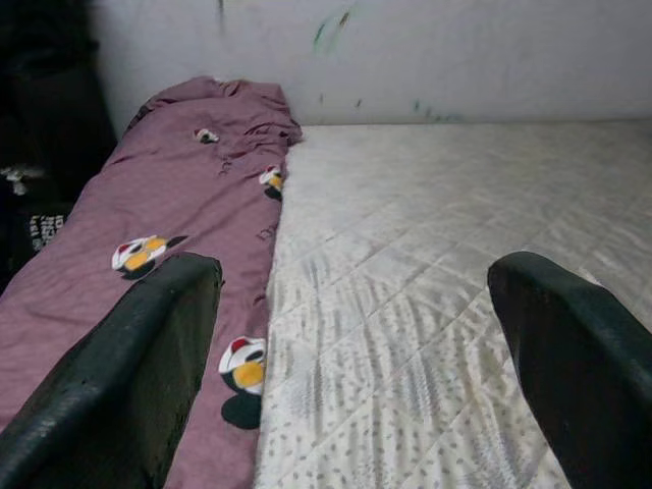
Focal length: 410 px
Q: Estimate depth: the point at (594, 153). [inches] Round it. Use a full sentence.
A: The point at (594, 153) is at a depth of 44 in.
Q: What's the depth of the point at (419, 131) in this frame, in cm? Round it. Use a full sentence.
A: Along the camera's viewing axis, the point at (419, 131) is 125 cm out.
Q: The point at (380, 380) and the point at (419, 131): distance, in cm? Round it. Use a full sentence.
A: Measured in 3D, the distance from the point at (380, 380) to the point at (419, 131) is 91 cm.
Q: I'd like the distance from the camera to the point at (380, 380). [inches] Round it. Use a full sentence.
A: The point at (380, 380) has a depth from the camera of 21 in.
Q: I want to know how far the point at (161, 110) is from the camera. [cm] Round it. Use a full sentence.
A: Measured from the camera, the point at (161, 110) is 115 cm away.
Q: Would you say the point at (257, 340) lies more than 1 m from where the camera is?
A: no
